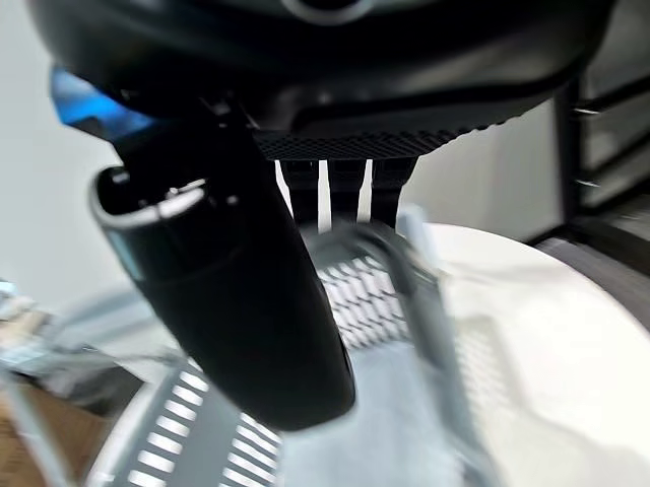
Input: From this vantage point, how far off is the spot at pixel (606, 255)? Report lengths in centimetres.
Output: 77.4 cm
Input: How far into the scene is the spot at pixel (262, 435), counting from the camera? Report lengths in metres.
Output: 0.354 m
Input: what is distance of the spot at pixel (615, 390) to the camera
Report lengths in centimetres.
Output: 27.5 cm
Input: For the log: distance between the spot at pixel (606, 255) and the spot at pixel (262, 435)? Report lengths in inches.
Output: 36.1 in
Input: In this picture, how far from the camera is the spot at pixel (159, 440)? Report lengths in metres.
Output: 0.261 m
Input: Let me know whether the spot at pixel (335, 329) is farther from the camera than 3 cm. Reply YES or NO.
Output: YES
